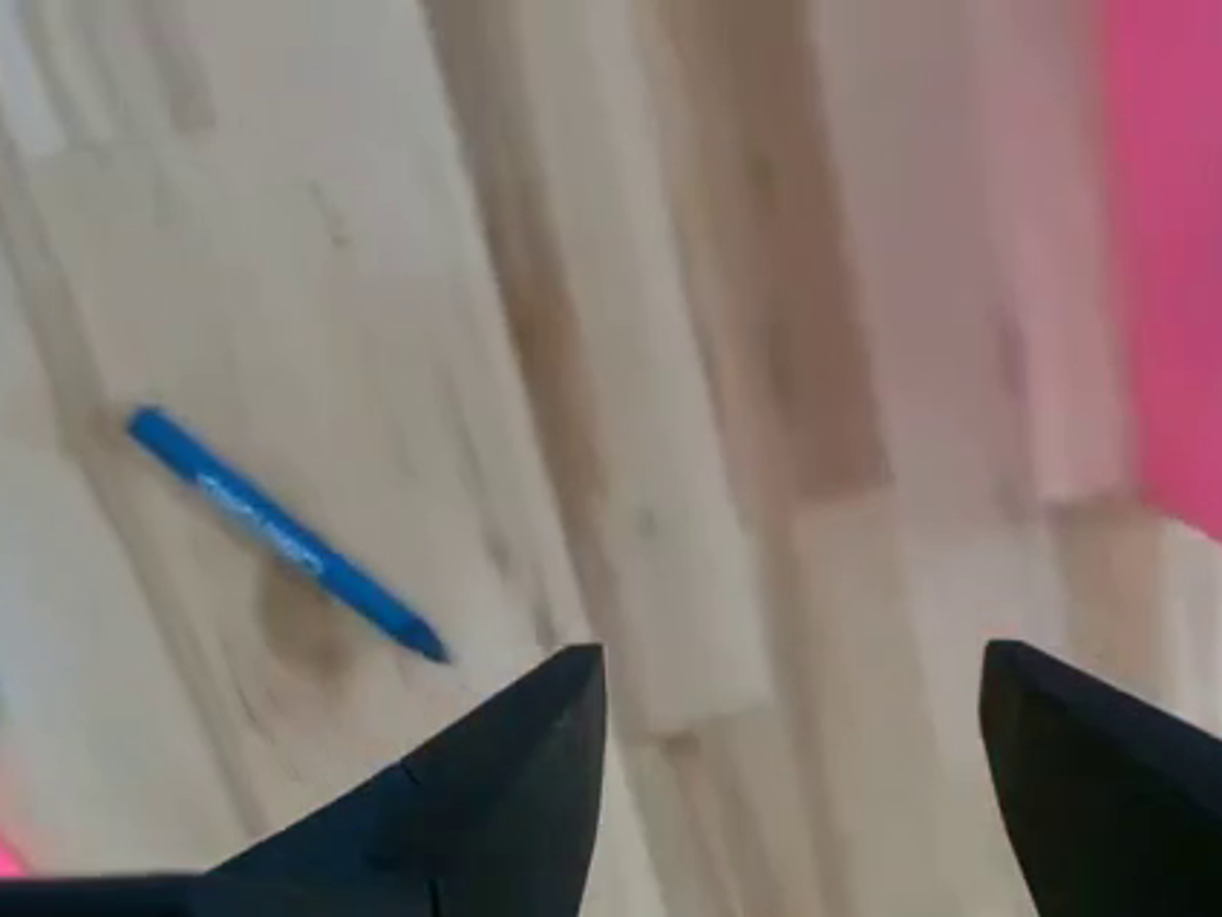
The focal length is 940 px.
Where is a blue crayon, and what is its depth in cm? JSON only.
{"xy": [286, 534], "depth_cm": 21.4}
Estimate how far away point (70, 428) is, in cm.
20.4
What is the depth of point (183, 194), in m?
0.201
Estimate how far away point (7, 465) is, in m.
0.202
